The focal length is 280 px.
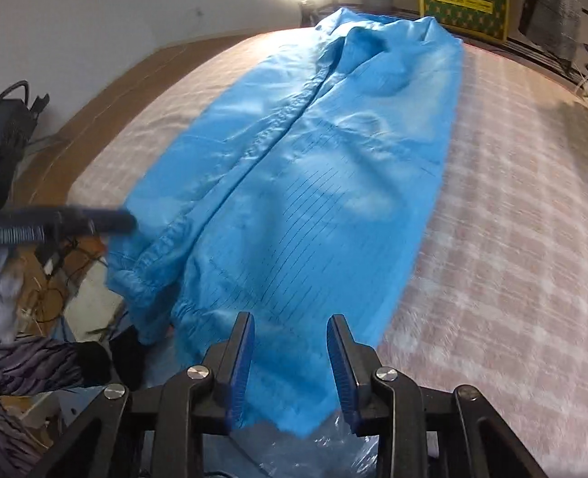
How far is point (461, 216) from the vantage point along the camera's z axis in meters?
0.19

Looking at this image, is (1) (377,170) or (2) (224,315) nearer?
(2) (224,315)

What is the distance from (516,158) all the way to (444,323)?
0.20 m

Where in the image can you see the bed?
[532, 204]

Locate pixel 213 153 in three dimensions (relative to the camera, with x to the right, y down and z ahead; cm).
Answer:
(-8.0, -8.7, 26.9)

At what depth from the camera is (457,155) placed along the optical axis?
226 mm

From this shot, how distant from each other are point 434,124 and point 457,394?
0.24 m

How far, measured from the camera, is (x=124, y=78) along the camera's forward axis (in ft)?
5.77

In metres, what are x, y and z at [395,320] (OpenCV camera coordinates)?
(0.063, 0.050, 0.162)

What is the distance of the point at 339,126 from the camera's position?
246mm

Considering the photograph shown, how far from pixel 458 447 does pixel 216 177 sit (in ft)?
0.82

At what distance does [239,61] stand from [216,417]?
611 millimetres

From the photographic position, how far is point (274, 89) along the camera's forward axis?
33.2 centimetres

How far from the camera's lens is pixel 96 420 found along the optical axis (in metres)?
0.05

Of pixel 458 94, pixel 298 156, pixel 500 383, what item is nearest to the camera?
pixel 500 383

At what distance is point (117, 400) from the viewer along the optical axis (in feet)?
0.18

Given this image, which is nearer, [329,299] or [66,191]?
[329,299]

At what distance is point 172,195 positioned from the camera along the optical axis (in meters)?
0.24
